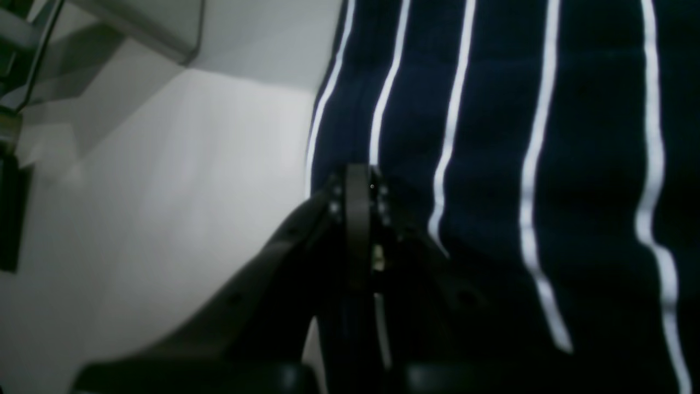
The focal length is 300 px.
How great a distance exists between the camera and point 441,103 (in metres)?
0.127

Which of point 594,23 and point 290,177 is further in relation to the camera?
point 290,177

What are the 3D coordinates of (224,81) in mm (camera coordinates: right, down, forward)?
(-84, -76, 189)

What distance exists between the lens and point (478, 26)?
12.7cm

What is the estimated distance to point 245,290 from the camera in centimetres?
6.4

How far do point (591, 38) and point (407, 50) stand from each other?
0.072m

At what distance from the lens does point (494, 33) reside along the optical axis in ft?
0.408

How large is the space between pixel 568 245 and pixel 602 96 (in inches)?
2.17

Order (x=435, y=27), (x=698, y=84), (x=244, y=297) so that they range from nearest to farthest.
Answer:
1. (x=244, y=297)
2. (x=698, y=84)
3. (x=435, y=27)

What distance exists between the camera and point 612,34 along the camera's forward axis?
0.353 ft

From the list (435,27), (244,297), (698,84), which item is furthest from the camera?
(435,27)

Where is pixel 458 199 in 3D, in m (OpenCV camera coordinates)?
(0.041, 0.000, 0.119)

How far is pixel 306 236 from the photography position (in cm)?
8.3

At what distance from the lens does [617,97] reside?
0.104 meters

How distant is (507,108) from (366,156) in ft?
0.199

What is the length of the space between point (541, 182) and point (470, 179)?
0.024 m

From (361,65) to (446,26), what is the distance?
0.042m

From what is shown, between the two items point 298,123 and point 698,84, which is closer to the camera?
point 698,84

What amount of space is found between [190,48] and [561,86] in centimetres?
22.4

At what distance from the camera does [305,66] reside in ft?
0.533

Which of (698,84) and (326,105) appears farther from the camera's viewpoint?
(326,105)

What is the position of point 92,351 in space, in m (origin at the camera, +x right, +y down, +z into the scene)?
(-0.185, 0.106, 0.205)

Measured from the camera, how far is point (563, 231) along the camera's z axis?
0.104 metres
